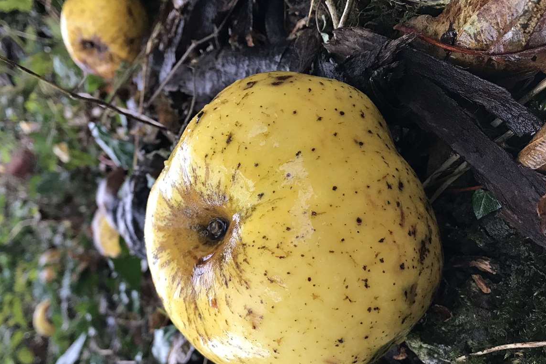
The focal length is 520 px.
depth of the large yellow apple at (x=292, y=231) ~12.7 cm
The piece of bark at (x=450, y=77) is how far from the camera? ~13.8 cm
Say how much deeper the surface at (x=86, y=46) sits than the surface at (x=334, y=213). ~13.4 cm
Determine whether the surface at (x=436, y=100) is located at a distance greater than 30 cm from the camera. No
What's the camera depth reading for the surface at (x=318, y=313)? ~12.8 cm
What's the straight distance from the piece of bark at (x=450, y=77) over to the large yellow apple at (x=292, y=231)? ~6.1 cm
